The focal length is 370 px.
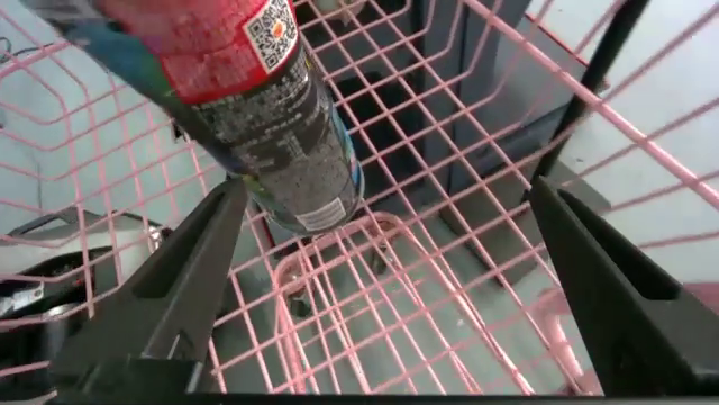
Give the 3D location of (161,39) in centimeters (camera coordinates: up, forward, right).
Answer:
(3.3, 7.5, -4.1)

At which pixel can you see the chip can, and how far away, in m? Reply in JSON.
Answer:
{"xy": [264, 124], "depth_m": 0.108}

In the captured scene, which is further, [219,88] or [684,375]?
[219,88]

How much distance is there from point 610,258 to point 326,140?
98 millimetres

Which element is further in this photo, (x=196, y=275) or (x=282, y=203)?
(x=282, y=203)

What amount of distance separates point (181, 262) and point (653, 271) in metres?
0.11

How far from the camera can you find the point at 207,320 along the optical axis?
0.09 meters

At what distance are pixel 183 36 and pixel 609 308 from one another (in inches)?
4.20

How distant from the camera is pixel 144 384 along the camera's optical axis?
0.06 m

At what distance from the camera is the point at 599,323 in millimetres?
83

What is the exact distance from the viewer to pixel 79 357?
61 mm

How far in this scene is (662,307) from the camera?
0.230 feet

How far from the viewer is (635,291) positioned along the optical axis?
7.3 centimetres

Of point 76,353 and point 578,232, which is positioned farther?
point 578,232

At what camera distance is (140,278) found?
7.9 centimetres

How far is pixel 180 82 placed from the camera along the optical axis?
8.6 cm

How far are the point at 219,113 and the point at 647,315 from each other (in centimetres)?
10.6

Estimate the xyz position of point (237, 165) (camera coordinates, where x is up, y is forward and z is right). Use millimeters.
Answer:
(12, 129, -42)
